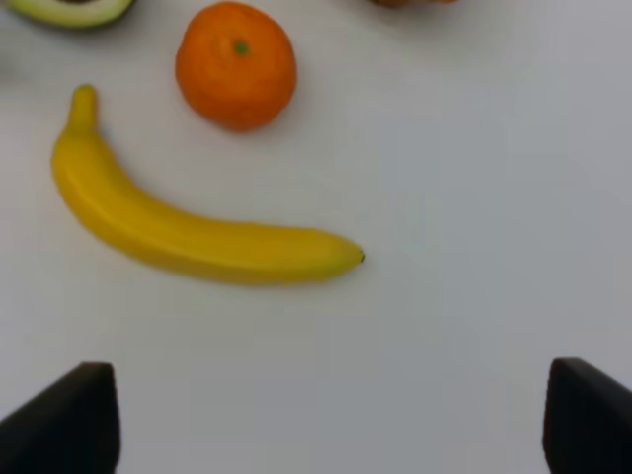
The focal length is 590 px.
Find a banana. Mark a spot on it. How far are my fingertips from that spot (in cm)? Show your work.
Where the fingertips would meet: at (339, 393), depth ≈ 12.0 cm
Banana: at (193, 232), depth ≈ 33.1 cm
Ahead = object depth − fingertip depth = 33.1 − 12.0 = 21.1 cm
Right of the fingertips ≈ -7.3 cm
Down from the fingertips ≈ -3.5 cm
Straight-line distance = √(ahead² + right² + down²) = √(21.1² + (-7.3)² + (-3.5)²) = 22.6 cm
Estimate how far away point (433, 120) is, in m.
0.443
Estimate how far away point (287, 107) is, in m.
0.406
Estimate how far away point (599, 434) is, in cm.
9.8
